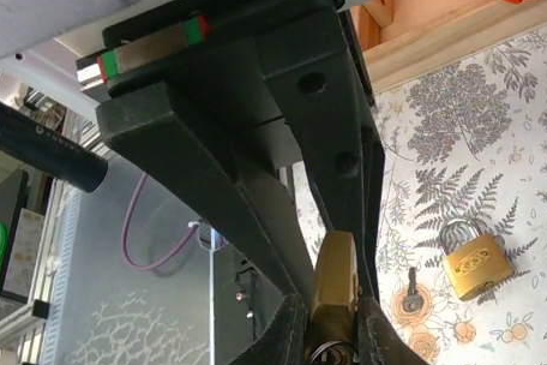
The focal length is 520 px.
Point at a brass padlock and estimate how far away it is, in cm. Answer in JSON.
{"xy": [475, 263], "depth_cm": 42.3}
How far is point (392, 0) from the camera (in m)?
0.630
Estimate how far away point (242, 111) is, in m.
0.159
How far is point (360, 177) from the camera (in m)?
0.159
